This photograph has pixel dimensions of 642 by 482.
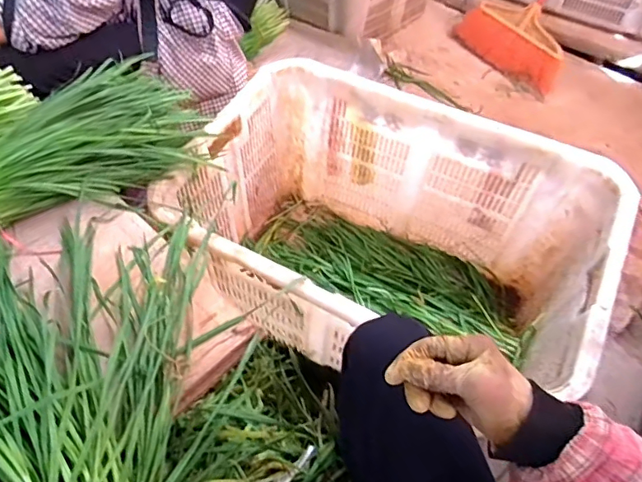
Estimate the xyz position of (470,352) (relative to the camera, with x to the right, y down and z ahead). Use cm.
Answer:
(12.0, 9.1, 42.8)

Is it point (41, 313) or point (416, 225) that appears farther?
point (416, 225)

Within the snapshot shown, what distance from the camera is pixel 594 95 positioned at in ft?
4.821

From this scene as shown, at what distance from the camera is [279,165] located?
114.3 cm

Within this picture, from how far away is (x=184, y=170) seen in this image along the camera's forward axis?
0.824 meters

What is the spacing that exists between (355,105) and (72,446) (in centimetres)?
76.0

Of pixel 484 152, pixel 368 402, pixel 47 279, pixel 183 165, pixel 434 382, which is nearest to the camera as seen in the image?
pixel 434 382

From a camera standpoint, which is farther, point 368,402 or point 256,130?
point 256,130

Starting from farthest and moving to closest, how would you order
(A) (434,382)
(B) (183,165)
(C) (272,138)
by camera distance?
(C) (272,138), (B) (183,165), (A) (434,382)

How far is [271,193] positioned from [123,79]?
1.469 feet

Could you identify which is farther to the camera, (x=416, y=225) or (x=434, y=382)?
(x=416, y=225)

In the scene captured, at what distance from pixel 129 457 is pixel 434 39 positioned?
155.2 centimetres

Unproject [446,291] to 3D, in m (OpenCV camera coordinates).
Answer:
(0.246, 0.101, 1.042)

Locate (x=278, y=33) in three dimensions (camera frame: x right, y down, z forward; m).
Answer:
(-0.142, -0.670, 1.616)

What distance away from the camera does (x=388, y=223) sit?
3.802ft

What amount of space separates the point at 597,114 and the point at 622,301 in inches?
23.32

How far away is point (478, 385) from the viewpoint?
16.00 inches

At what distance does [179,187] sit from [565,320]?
631 mm

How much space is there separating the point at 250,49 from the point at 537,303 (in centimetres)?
109.8

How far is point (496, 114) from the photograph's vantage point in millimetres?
1473

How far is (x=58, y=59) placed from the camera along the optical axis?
0.825 m

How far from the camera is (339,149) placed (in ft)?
3.555

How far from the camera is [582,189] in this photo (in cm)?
87.6
